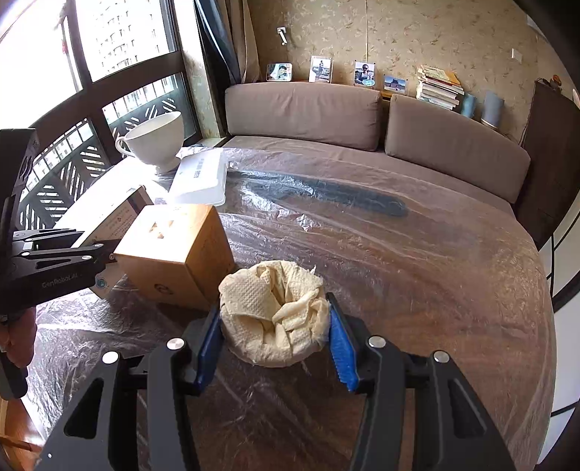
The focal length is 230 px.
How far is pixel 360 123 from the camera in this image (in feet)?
3.483

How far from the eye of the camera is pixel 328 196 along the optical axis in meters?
0.219

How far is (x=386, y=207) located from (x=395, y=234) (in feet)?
0.117

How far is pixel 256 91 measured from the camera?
1.141 metres

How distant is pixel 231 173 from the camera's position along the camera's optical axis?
25.8cm

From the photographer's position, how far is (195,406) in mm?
98

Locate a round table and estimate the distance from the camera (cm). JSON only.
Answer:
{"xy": [436, 274], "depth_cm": 15.3}

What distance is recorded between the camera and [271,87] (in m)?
1.108

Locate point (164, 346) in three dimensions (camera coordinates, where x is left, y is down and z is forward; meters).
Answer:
(0.044, 0.040, 0.065)

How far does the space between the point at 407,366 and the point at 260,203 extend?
0.185 m

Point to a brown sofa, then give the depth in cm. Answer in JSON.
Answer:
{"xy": [306, 115], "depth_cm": 114.0}

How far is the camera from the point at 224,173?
22.9 centimetres

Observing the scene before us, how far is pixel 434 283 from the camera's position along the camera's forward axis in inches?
5.82

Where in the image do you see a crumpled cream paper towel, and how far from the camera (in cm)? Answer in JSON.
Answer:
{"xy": [275, 311], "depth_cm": 10.1}

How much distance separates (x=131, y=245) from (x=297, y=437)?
5.77 inches

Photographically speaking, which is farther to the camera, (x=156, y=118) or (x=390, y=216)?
(x=156, y=118)

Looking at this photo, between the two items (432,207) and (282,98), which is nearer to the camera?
(432,207)

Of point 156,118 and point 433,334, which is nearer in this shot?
point 433,334

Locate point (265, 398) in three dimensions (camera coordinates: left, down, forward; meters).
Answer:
(0.012, 0.092, 0.104)

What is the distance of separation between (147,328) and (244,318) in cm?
9.6
